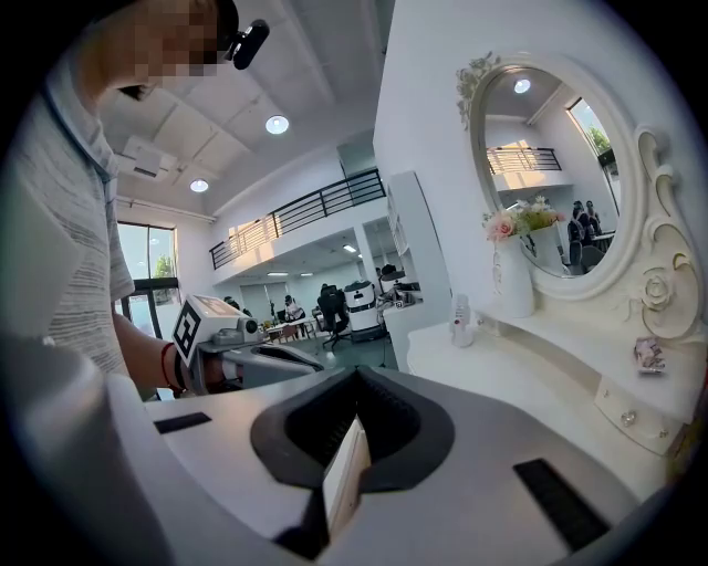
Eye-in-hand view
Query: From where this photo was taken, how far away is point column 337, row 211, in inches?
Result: 143.7 in
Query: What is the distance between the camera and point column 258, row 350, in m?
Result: 0.173 m
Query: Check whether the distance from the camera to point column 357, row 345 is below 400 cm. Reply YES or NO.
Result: YES
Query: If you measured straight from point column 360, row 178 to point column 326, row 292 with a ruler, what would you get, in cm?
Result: 285.5 cm
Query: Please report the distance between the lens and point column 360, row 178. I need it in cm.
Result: 362.9 cm
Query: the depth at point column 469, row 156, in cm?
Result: 46.7 cm
